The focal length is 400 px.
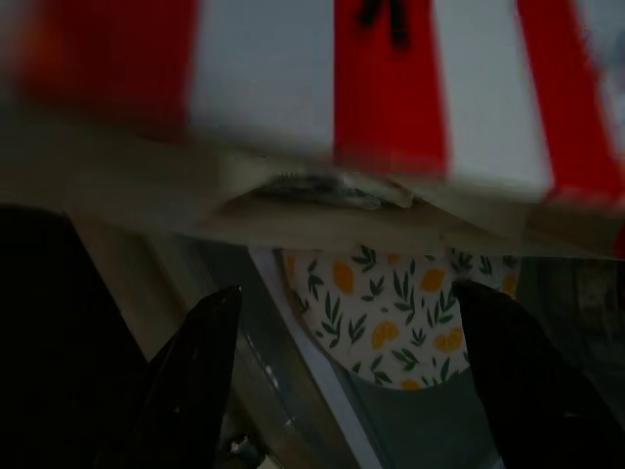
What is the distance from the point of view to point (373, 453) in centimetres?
25.9

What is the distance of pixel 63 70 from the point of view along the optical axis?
0.078 metres

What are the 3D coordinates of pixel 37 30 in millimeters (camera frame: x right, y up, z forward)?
(-57, 41, 81)

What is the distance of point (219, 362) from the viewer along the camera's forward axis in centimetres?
9.4

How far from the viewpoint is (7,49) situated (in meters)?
0.075

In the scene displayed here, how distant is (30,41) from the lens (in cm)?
7.8

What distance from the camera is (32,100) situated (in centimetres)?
7.9

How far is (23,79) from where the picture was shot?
0.077m

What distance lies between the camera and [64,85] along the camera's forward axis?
79mm

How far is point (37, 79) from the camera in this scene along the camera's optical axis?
7.7cm
